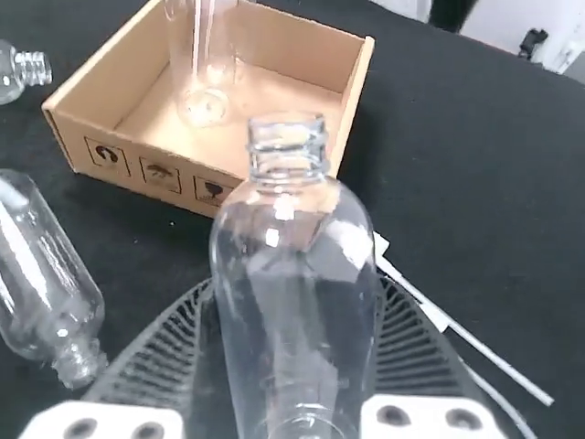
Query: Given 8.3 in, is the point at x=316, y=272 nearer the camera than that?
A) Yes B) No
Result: A)
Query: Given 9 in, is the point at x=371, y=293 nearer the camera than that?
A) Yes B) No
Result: A)
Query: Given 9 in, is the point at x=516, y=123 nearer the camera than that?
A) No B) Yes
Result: A)
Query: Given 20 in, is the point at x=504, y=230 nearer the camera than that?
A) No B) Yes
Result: B)
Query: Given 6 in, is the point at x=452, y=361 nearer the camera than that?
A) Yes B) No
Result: A)
